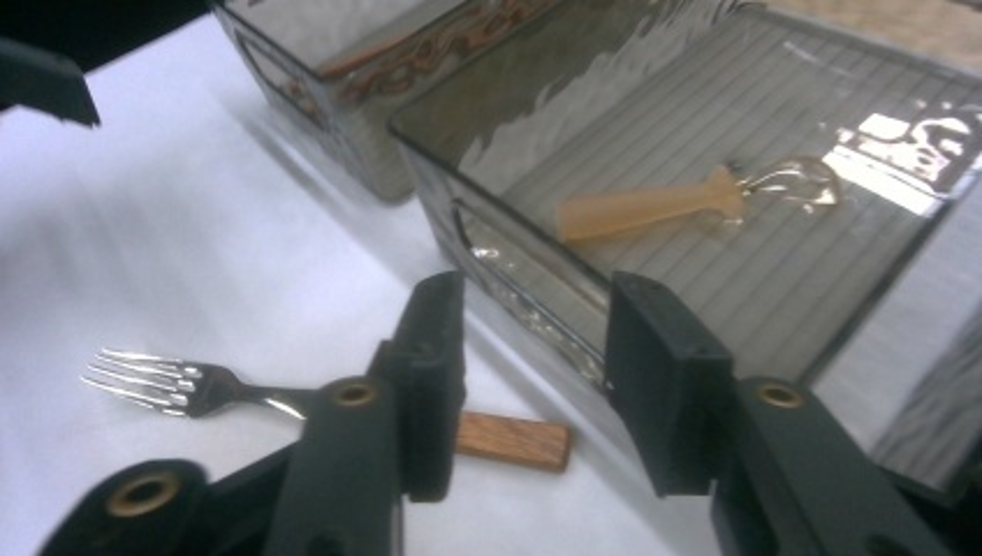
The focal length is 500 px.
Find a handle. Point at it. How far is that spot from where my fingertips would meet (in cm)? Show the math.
Where the fingertips would meet: pixel (530, 316), depth ≈ 11.2 cm
Handle: pixel (598, 214), depth ≈ 21.8 cm
Forward = object depth − fingertip depth = 21.8 − 11.2 = 10.6 cm
Right of the fingertips ≈ 3.8 cm
Down from the fingertips ≈ -3.6 cm
Total distance = √(forward² + right² + down²) = √(10.6² + 3.8² + (-3.6)²) = 11.8 cm
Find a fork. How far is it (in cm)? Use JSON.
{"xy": [186, 388], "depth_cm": 22.1}
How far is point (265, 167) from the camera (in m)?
0.29
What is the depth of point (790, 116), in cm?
25.4
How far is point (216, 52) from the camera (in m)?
0.37
